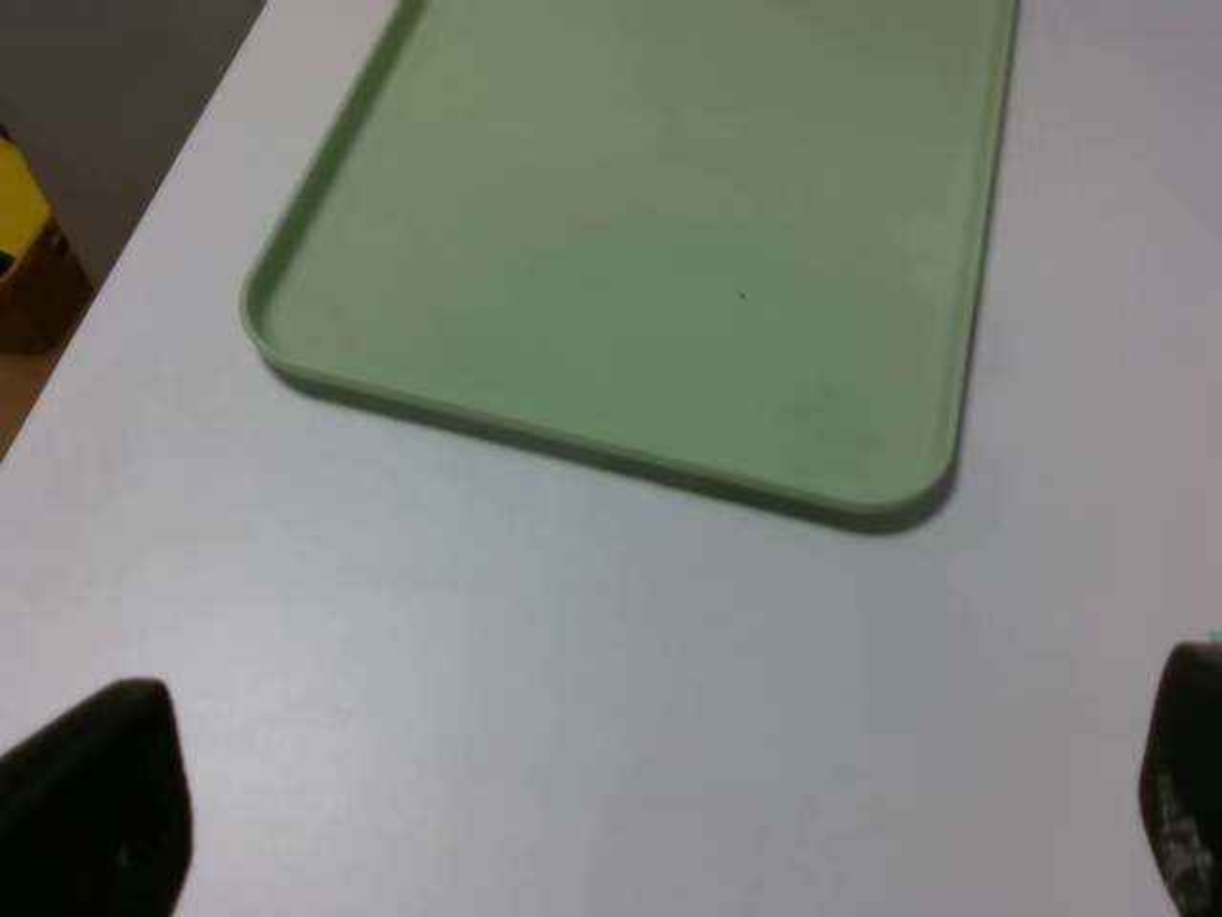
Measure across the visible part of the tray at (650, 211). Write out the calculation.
Physical size ≈ 27.0 cm
Edges: (307, 177), (980, 271)
Apparent size = √((980 - 307)² + (271 - 177)²) = 680 px
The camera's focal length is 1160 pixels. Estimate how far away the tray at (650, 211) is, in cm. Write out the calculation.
Depth = focal length × physical size / apparent size = 1160 × 27.0 / 680 = 46.1 cm
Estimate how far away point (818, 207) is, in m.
0.475
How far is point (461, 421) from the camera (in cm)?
42.2
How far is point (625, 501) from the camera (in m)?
0.406
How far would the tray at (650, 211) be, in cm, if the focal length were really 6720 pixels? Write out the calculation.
Depth = focal length × physical size / apparent size = 6720 × 27.0 / 680 = 266.8 cm
